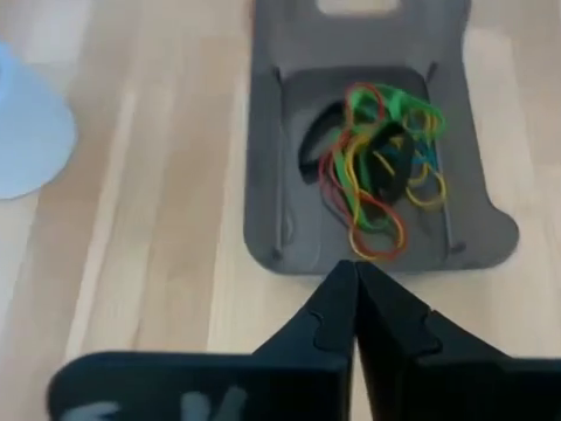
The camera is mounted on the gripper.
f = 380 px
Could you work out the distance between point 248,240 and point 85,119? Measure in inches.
About 6.8 inches
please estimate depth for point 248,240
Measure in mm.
About 272 millimetres
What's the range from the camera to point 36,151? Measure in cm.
About 28.0 centimetres
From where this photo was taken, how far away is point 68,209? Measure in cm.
About 29.8 centimetres
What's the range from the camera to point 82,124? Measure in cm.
About 32.3 centimetres
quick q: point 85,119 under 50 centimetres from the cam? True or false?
True
